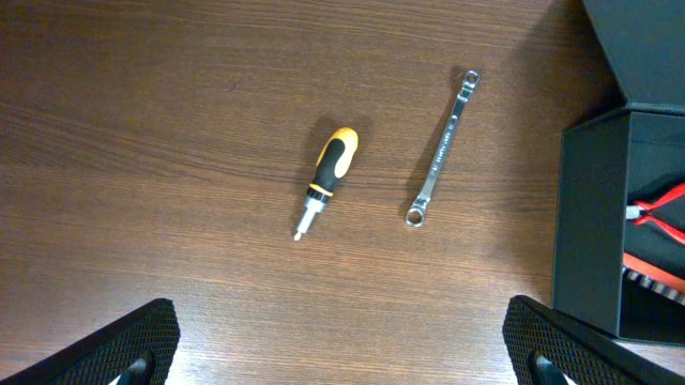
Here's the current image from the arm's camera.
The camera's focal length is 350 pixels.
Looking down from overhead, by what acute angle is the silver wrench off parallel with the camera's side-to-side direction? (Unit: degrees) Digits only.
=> 68
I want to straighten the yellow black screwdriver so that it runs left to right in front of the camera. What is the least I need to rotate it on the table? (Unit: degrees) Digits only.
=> 63
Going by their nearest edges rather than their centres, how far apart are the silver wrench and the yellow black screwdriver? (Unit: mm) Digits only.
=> 71
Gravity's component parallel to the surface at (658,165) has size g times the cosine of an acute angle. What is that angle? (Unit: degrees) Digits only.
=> 89
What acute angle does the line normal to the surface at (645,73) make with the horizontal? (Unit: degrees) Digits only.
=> 63
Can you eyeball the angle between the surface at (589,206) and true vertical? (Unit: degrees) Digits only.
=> 3
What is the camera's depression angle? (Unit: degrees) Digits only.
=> 86
